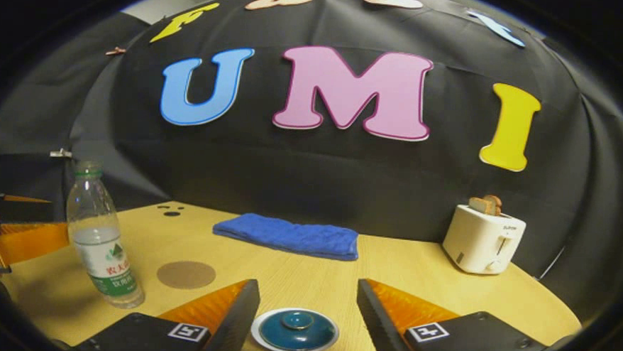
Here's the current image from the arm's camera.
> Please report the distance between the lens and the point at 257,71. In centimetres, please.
48.7 cm.
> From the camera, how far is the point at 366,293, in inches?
4.4 in.
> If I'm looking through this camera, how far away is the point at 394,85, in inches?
17.5 in.
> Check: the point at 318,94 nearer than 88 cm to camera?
Yes.
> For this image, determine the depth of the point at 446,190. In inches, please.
18.5 in.
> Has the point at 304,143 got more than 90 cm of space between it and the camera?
No.
